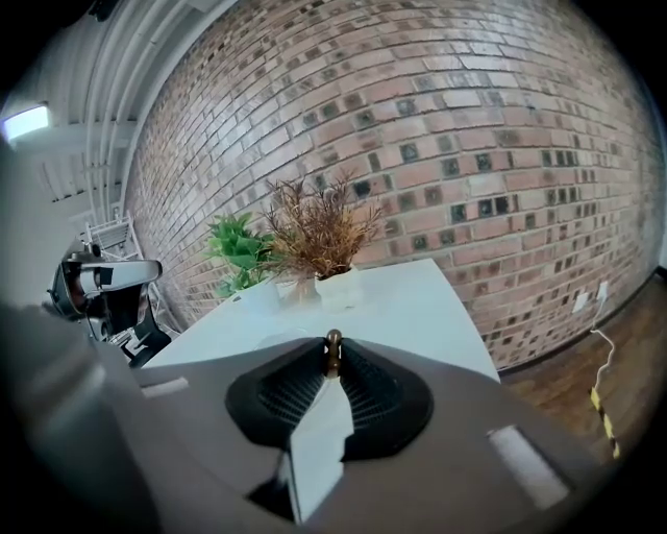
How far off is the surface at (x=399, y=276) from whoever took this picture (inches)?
about 14.9in
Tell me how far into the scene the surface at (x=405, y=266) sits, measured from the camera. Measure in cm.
about 41.7cm
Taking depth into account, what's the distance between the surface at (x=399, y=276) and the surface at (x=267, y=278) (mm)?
about 327mm
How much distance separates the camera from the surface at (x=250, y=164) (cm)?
about 45.0cm
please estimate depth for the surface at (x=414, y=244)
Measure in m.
about 0.411m
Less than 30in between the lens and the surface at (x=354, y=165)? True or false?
true
